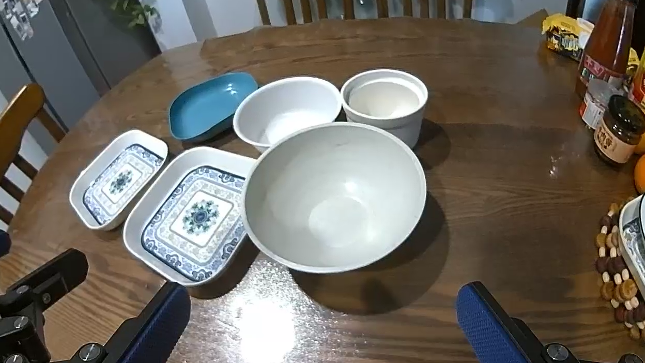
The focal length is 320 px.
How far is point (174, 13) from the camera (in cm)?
117.9
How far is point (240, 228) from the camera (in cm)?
29.6
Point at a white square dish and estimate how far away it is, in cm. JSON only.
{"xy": [185, 228], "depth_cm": 30.4}
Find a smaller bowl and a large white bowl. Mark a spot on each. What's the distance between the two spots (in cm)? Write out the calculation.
Smaller bowl: at (285, 107), depth ≈ 37.3 cm
Large white bowl: at (334, 195), depth ≈ 29.2 cm
Difference across the image ≈ 11.9 cm
Depth difference = 37.3 - 29.2 = 8.1 cm
Distance = sqrt(difference across the image^2 + depth difference^2) = sqrt(11.9^2 + 8.1^2) = 14.4 cm
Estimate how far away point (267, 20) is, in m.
1.133
